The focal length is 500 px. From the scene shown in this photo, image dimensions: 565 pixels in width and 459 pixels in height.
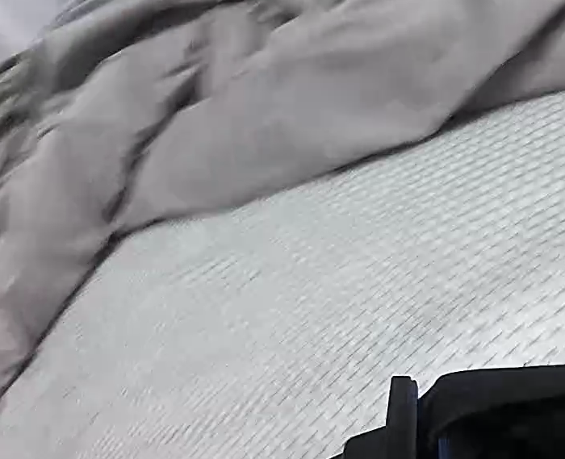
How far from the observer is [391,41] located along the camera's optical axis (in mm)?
306

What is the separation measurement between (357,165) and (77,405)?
0.957 feet

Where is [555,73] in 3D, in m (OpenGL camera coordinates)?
(0.162, 0.101, -0.265)

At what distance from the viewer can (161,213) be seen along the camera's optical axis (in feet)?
1.47

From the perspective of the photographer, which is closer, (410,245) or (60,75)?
(410,245)

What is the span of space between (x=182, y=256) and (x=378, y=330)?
0.21 metres

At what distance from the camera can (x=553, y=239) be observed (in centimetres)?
21.0

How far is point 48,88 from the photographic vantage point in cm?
54.7

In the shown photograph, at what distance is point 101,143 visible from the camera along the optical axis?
0.47 m

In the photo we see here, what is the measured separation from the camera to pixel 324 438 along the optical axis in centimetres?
21.7

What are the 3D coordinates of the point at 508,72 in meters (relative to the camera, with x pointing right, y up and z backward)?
(0.135, 0.102, -0.279)

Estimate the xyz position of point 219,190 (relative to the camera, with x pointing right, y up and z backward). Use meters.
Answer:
(-0.052, 0.031, -0.402)

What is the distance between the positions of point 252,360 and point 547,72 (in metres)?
0.25

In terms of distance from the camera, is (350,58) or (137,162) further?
(137,162)

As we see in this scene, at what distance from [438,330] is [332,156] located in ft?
0.53

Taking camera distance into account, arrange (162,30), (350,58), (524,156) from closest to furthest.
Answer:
1. (524,156)
2. (350,58)
3. (162,30)

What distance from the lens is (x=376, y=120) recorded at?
32.4 cm

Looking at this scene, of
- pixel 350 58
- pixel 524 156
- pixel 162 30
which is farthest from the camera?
pixel 162 30

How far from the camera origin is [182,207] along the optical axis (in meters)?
0.43

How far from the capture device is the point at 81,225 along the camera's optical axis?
48.4cm

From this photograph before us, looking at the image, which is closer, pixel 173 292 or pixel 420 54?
pixel 420 54

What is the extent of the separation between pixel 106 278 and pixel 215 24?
25.4 centimetres

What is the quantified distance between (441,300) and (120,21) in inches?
16.60
